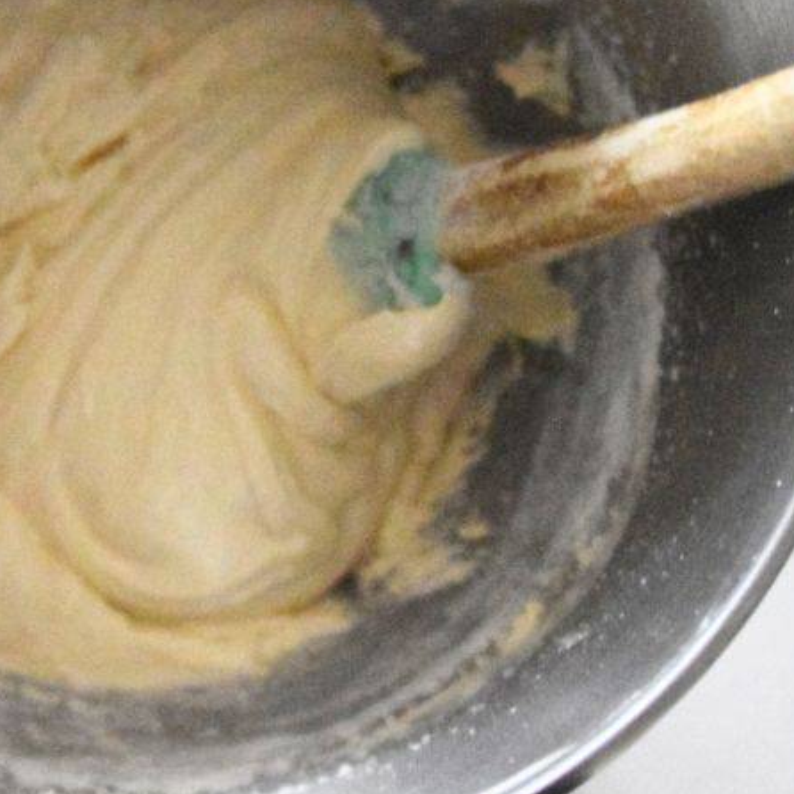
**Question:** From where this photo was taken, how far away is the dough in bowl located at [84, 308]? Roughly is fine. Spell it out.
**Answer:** Three hundred ninety millimetres

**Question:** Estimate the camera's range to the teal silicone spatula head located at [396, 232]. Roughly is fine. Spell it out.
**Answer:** Three hundred seventy-five millimetres

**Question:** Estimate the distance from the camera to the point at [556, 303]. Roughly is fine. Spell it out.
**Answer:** Three hundred eighty millimetres

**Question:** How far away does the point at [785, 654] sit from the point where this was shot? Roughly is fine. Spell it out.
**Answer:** Three hundred ninety-four millimetres

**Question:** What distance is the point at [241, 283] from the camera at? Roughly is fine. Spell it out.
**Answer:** Three hundred ninety-four millimetres

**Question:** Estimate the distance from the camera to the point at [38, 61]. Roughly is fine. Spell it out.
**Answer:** Four hundred millimetres

